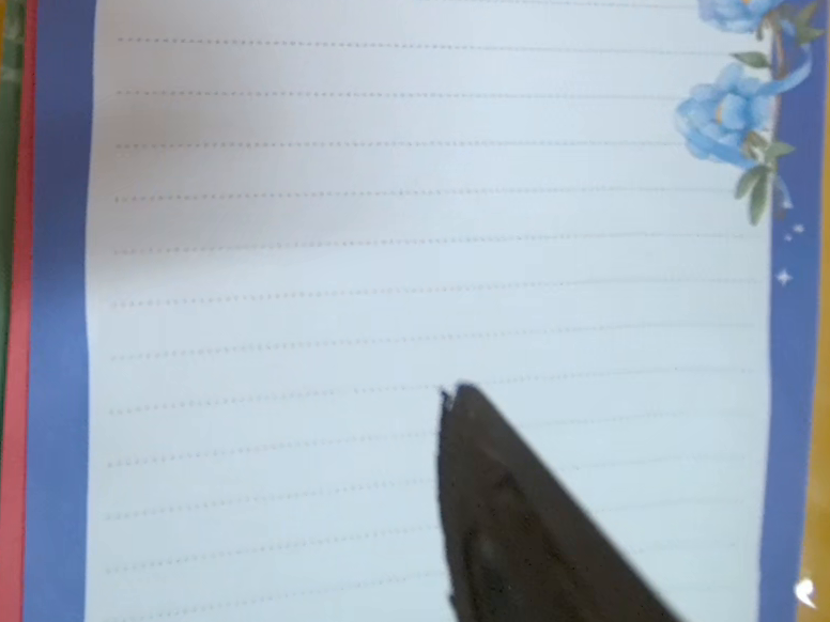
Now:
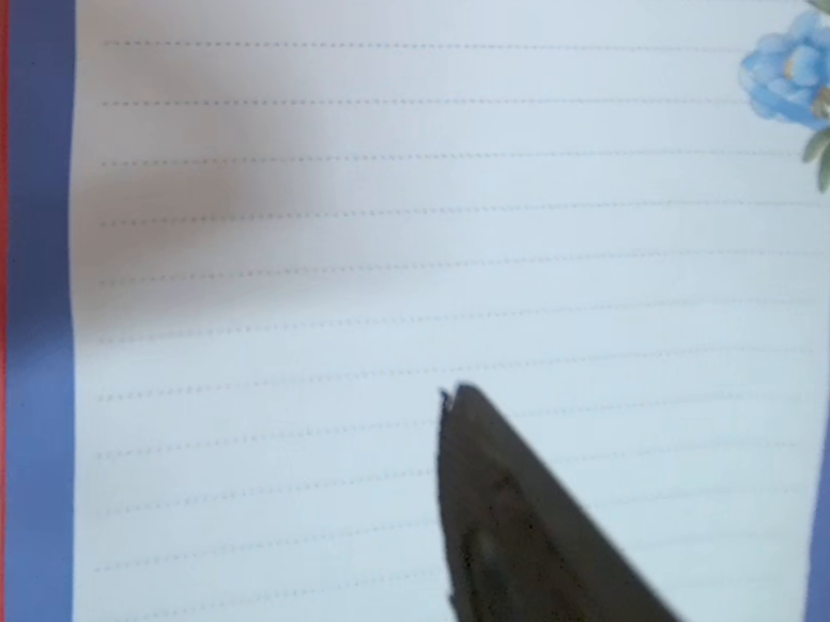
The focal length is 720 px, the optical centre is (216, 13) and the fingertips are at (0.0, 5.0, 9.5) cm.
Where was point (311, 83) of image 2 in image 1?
[299, 128]
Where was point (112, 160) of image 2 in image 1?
[124, 196]
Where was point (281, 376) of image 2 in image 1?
[275, 391]
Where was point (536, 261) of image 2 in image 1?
[501, 287]
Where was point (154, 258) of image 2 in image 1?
[159, 282]
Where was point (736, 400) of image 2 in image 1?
[686, 415]
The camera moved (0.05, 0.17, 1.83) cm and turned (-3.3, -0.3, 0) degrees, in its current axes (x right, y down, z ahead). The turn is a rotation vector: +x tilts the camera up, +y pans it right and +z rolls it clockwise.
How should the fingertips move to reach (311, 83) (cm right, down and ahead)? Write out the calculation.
Match in image 1: (299, 128)
Lens distortion: small
Corrected for the turn = (299, 128) rotated by (3.3, 0.3, 0) degrees = (302, 86)
Parallax in x = 302 - 311 = -9 px, too small to triangulate
Depth ≈ 12.1 cm
Right of the camera = (x - centre x) * depth / focal length = (311 - 216) * 12.1 / 720 = 1.6 cm
Down from the camera = (y - centre y) * depth / focal length = (83 - 13) * 12.1 / 720 = 1.2 cm
Offset = (right, down, depth) - fingertips = (1.6, 1.2, 12.1) - (0.0, 5.0, 9.5) = (1.6, -3.8, 2.6) cm
Between the fingers? no
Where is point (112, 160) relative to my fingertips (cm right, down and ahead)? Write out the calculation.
Match in image 1: (124, 196)
Lens distortion: small
Corrected for the turn = (124, 196) rotated by (3.3, 0.3, 0) degrees = (129, 152)
Parallax in x = 129 - 112 = 17 px
Pixels from centre = 129 - 216 = -87 px
Depth = (focal length * move right - pixels from centre * move ahead) / parallax = (720 * 0.05 - (-87) * 1.83) / 17 = (36 - (-159.21)) / 17 = 195.21 / 17 = 11.5 cm
Right of the camera ≈ -1.7 cm
Down from the camera ≈ 2.2 cm
Offset = (right, down, depth) - fingertips = (-1.7, 2.2, 11.5) - (0.0, 5.0, 9.5) = (-1.7, -2.8, 2.0) cm
Between the fingers? no
